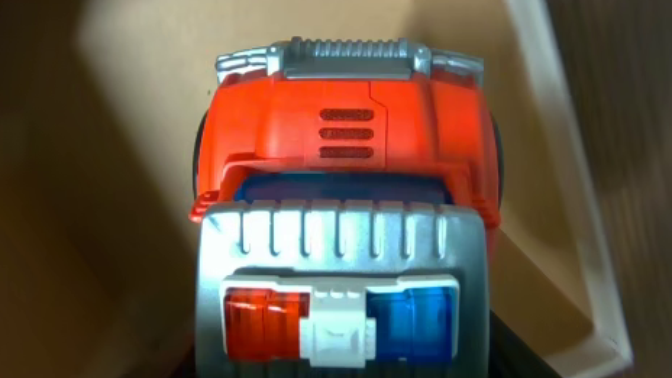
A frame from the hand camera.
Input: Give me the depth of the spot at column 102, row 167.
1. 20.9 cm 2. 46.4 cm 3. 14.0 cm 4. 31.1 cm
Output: 1. 20.9 cm
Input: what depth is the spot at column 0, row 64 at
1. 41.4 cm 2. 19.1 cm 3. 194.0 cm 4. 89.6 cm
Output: 2. 19.1 cm
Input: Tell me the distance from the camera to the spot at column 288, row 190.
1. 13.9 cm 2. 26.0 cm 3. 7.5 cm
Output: 3. 7.5 cm
